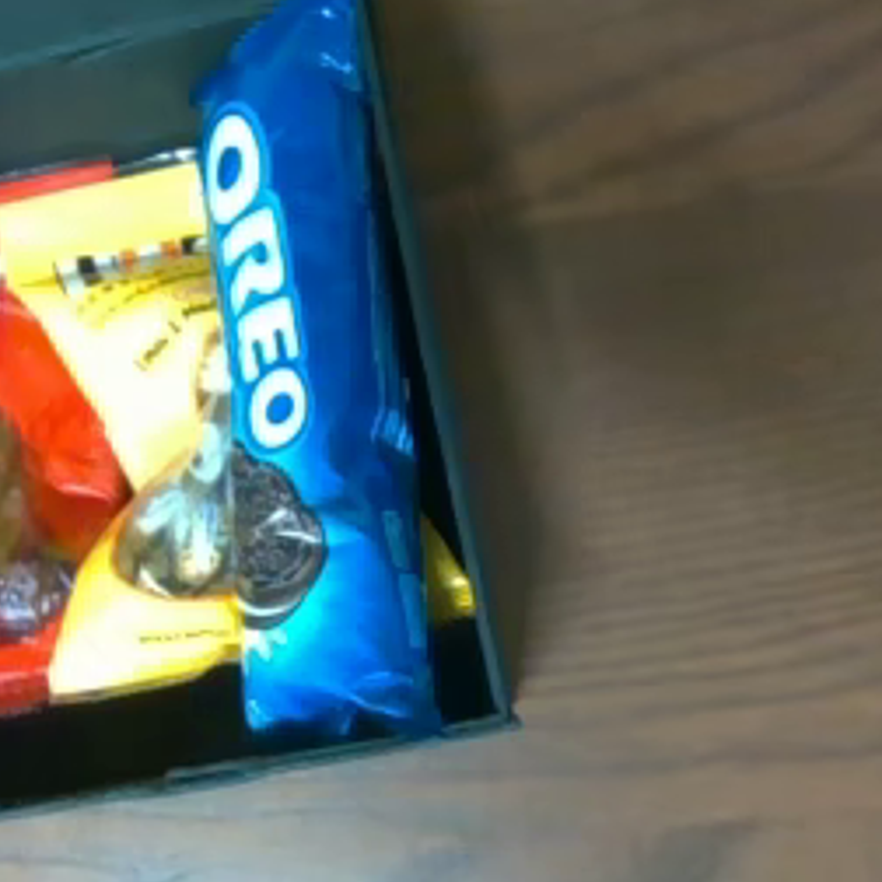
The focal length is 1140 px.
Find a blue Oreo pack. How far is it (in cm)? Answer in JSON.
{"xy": [337, 673], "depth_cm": 24.4}
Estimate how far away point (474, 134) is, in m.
0.347
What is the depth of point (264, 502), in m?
0.255
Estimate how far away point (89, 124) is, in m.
0.306
